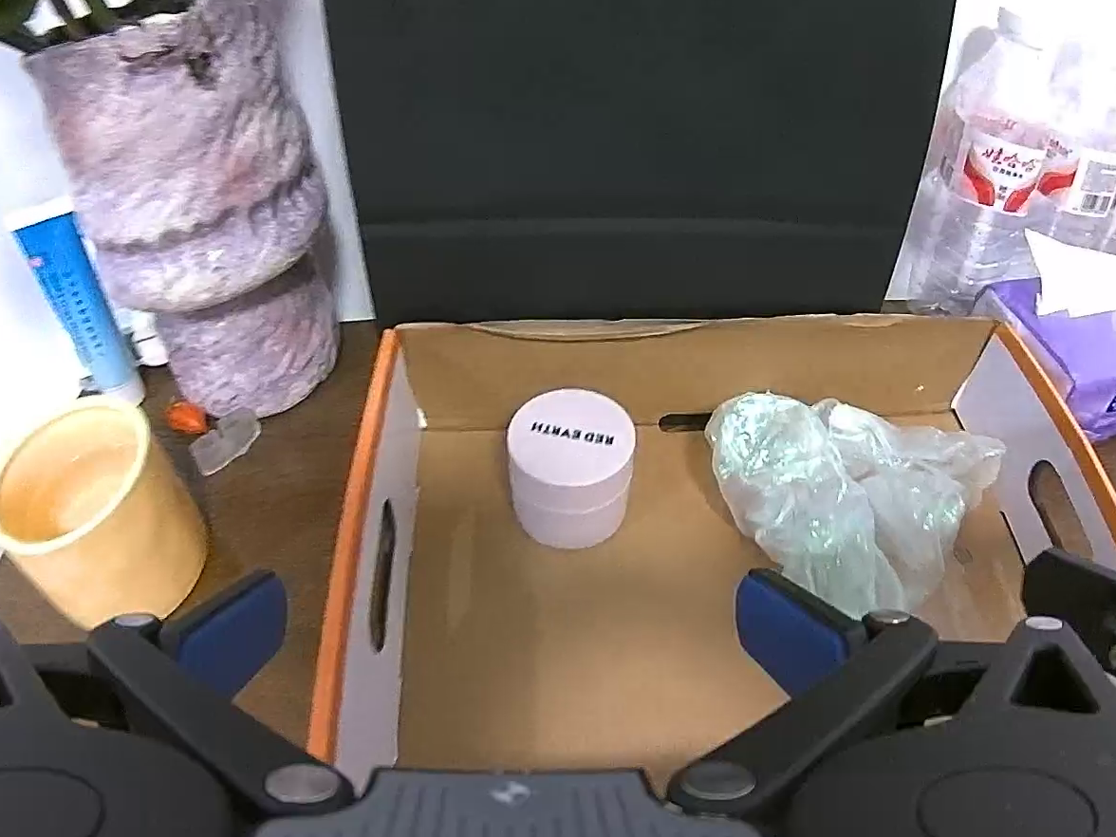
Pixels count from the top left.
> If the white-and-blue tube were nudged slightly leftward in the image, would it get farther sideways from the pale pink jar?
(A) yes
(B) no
(A) yes
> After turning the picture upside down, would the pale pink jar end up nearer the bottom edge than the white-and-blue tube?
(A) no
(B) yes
(A) no
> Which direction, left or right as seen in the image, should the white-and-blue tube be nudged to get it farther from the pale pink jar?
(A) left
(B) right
(A) left
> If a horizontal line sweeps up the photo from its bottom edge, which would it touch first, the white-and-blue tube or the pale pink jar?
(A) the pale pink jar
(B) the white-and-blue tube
(A) the pale pink jar
